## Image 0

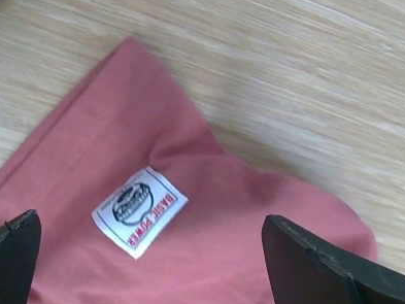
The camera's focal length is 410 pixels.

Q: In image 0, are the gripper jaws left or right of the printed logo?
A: right
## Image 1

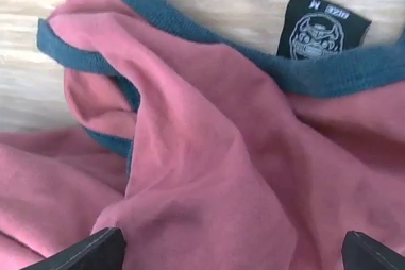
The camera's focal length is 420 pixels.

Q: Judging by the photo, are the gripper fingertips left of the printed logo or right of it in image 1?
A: left
